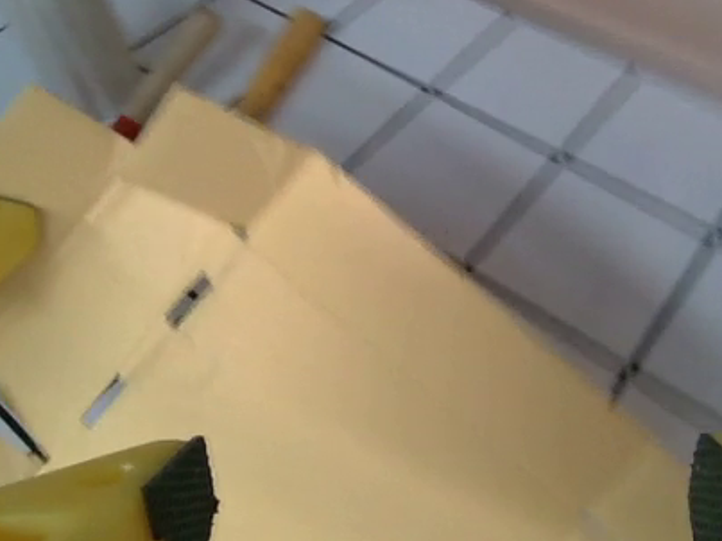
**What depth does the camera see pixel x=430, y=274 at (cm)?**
roughly 21.7 centimetres

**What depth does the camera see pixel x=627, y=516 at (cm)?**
roughly 21.8 centimetres

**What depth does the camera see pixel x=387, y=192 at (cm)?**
roughly 41.7 centimetres

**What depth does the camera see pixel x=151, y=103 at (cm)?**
roughly 45.2 centimetres

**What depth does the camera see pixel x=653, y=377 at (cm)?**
roughly 33.6 centimetres

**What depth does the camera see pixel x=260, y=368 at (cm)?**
roughly 23.5 centimetres

